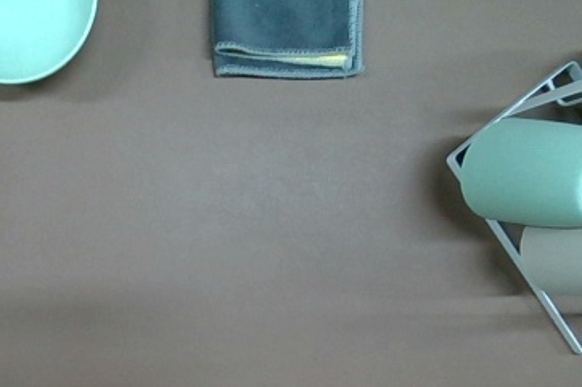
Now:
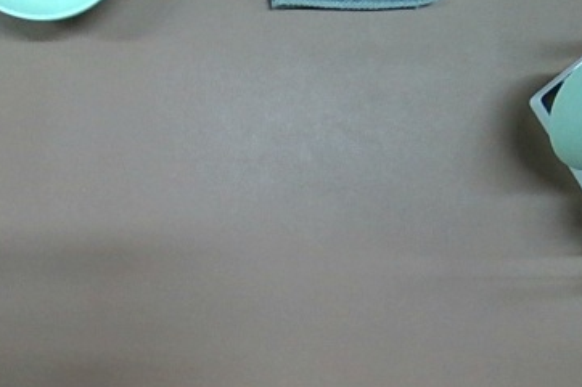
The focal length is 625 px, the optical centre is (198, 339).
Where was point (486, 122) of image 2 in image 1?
[409, 177]
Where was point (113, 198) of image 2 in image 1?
[72, 243]
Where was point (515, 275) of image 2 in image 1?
[441, 313]
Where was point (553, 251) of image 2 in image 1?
[475, 292]
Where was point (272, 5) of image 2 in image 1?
[217, 73]
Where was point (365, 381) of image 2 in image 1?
out of view
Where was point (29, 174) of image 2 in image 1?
out of view
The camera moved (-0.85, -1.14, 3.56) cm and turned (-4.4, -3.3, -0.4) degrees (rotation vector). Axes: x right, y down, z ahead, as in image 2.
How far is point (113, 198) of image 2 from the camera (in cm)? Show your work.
Match in image 1: (72, 243)
Lens distortion: small
Corrected for the turn = (72, 243) rotated by (4.4, 3.3, 0.4) degrees = (108, 194)
Parallax in x = 108 − 113 = -5 px, too small to triangulate
Depth ≈ 49.3 cm
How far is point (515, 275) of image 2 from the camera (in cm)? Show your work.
Match in image 1: (441, 313)
Lens distortion: small
Corrected for the turn = (441, 313) rotated by (4.4, 3.3, 0.4) degrees = (485, 265)
Parallax in x = 485 − 515 = -30 px
Pixels from centre = 485 − 198 = 287 px
Depth = (focal length × move right − pixels from centre × move ahead) / parallax = (625 × (-0.85) − 287 × 3.56) / (-30) = (-531.25 − 1021.72) / (-30) = -1552.97 / (-30) = 51.8 cm
